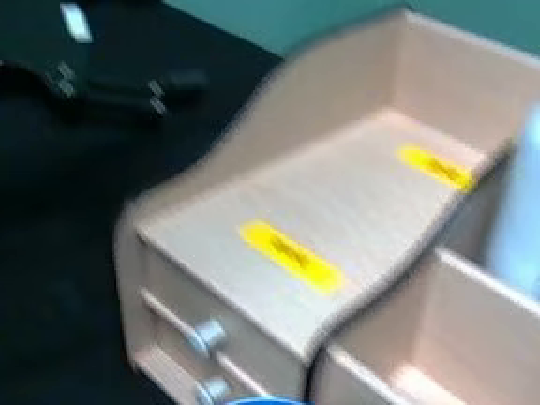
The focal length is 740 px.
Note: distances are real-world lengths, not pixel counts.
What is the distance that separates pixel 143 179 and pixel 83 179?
4.1 centimetres

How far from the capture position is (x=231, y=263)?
0.30m

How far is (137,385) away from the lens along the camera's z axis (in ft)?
1.15

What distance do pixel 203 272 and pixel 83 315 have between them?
122mm

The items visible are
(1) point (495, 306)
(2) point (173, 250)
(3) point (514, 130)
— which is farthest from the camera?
(3) point (514, 130)

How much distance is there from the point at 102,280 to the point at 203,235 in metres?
0.12

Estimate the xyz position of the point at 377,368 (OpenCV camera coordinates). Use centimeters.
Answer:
(4.2, 6.5, 28.7)

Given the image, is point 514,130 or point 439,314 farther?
point 514,130

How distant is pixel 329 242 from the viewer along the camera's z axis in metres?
0.32

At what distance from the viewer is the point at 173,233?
31.6cm

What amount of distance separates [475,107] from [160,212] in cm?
16.7

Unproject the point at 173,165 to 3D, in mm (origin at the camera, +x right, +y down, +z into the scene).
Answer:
(-68, -25, 520)

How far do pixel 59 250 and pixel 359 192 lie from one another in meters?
0.19

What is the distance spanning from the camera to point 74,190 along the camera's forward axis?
486mm

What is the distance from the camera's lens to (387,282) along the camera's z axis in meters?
0.29

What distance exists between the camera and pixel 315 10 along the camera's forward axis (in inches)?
25.09

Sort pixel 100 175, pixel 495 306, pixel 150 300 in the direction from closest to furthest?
pixel 495 306 → pixel 150 300 → pixel 100 175

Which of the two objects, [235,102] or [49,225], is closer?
[49,225]

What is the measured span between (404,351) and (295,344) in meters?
0.06

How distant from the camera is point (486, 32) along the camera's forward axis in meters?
0.53

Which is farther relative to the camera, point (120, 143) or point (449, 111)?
point (120, 143)

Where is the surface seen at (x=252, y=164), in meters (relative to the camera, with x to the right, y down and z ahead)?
(-0.009, -0.018, 0.354)

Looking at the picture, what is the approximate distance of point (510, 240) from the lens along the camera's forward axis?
265mm
